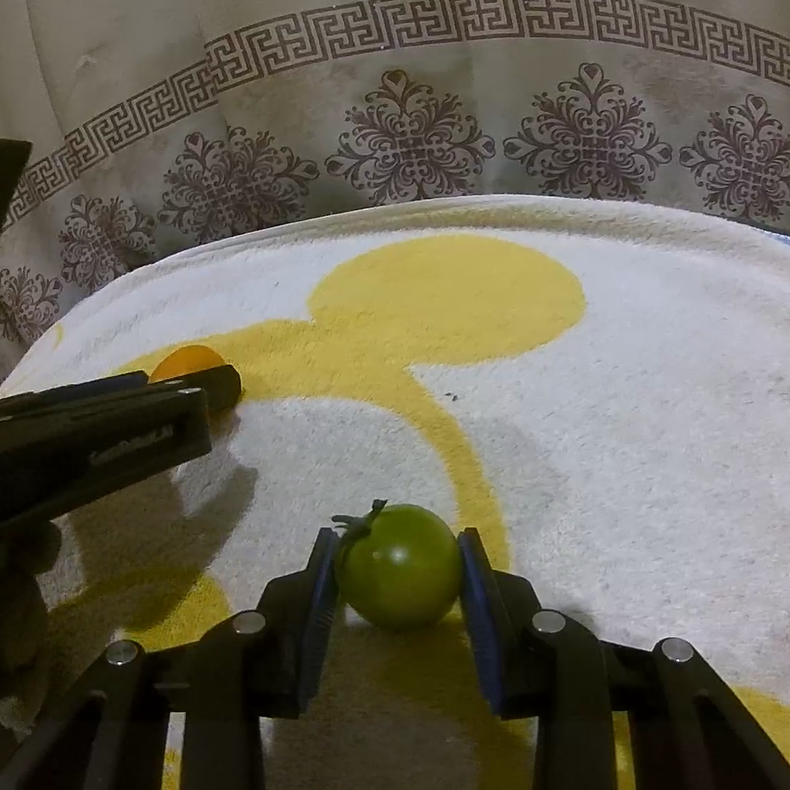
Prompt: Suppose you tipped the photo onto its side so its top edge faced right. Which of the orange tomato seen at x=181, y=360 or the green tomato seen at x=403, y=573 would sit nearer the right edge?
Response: the orange tomato

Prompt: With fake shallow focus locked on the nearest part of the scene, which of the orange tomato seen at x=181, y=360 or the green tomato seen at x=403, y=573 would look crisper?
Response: the green tomato

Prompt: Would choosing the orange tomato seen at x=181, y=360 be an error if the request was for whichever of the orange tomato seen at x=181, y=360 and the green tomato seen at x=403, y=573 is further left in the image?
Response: no

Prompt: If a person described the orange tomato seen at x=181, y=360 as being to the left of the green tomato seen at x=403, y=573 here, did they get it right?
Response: yes

